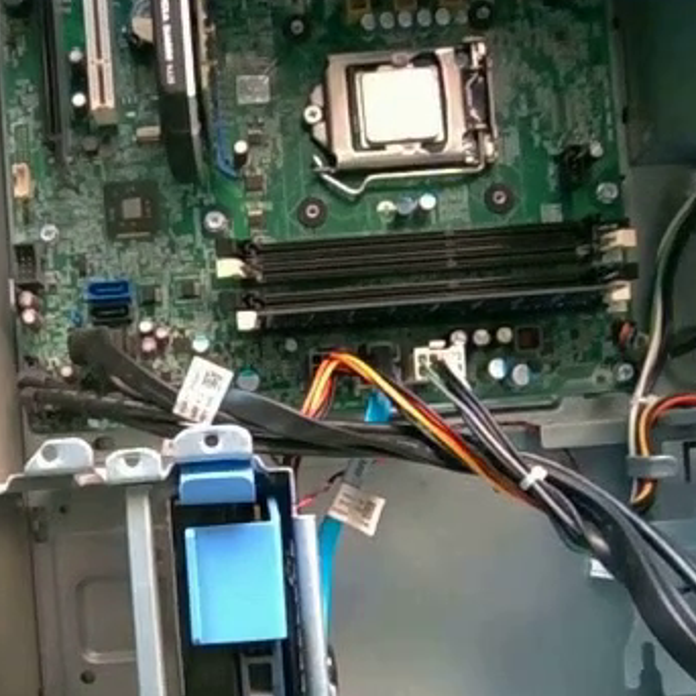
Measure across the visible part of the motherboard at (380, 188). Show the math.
Actual size ≈ 24.3 cm
Opposite edges: (9, 188), (621, 188)
Size in pixels = 621 - 9 = 612 px
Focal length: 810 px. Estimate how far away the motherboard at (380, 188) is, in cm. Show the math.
Depth = focal length × actual size / size in pixels = 810 × 24.3 / 612 = 32.2 cm
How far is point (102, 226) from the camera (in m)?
0.318
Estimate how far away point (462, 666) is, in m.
0.337
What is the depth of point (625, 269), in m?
0.302
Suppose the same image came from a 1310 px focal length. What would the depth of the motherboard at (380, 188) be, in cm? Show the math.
Depth = focal length × actual size / size in pixels = 1310 × 24.3 / 612 = 52.0 cm
